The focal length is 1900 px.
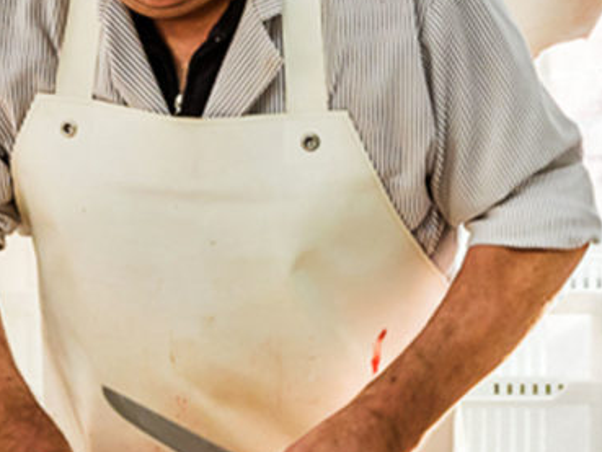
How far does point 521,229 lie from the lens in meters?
1.75

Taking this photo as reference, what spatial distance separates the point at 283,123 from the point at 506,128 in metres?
0.21

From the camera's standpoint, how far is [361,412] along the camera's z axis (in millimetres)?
1656

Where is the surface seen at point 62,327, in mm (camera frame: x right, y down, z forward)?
(-243, 103, 1961)

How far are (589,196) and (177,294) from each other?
1.34ft

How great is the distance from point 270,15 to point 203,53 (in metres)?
0.07

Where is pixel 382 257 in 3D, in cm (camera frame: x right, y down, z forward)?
(8, 3, 186)

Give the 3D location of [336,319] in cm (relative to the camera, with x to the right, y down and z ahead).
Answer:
(4, 9, 186)

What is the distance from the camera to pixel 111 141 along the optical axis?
181 cm

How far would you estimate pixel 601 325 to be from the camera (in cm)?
301

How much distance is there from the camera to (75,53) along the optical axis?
1.82 metres

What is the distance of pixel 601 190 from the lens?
407 cm

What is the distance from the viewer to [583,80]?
4020 millimetres

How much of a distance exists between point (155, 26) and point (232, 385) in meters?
0.36

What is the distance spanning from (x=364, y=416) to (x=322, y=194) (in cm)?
25

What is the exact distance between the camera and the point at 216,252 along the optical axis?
5.98 ft

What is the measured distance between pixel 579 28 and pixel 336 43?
53 centimetres

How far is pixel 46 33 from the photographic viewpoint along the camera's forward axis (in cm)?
184
